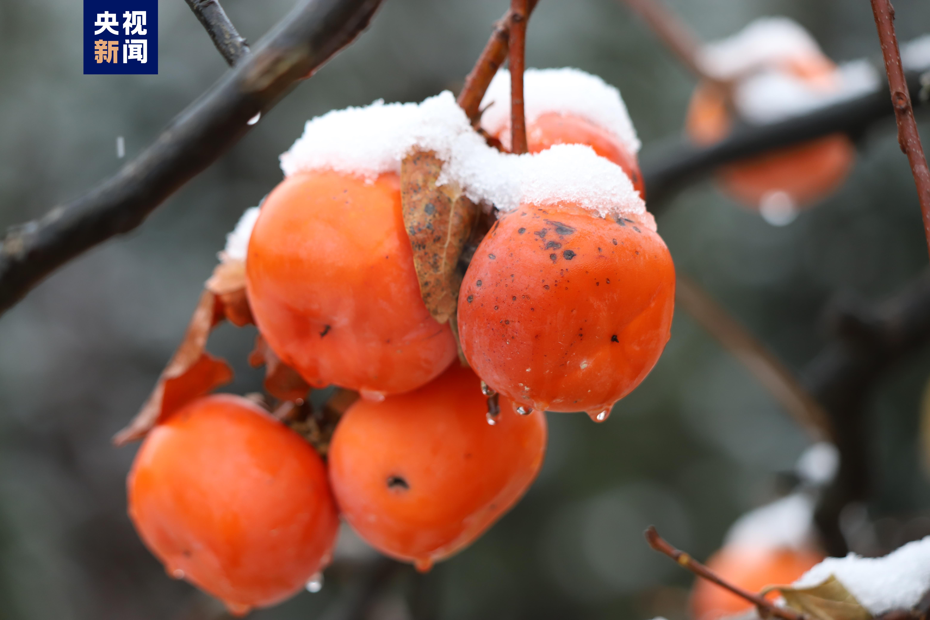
What's the persimmon fruit near 342,285's width in cm? Number only.
5.5
What's the snow-covered persimmon near 568,290's width in cm? Number only.
6.2
Length of the persimmon fruit near 342,285 in cm? Number only.
7.7
